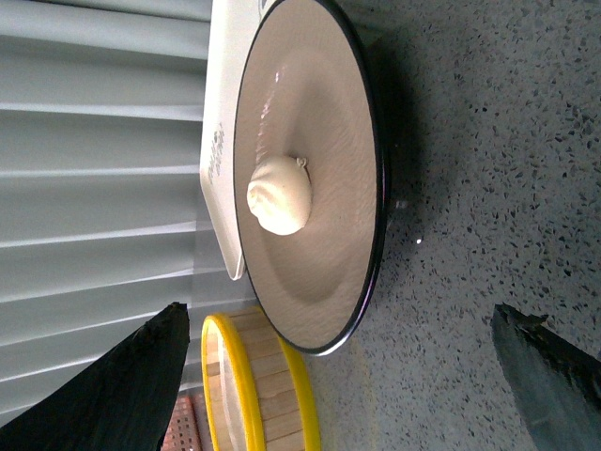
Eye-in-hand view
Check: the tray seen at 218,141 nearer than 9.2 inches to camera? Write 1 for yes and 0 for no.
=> 0
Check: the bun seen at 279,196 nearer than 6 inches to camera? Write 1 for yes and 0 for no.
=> 0
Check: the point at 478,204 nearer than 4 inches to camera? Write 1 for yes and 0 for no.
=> 0
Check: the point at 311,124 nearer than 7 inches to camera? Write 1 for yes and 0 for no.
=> 0
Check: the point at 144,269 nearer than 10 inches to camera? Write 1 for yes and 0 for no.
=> 0
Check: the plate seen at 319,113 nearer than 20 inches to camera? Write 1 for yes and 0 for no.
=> 1
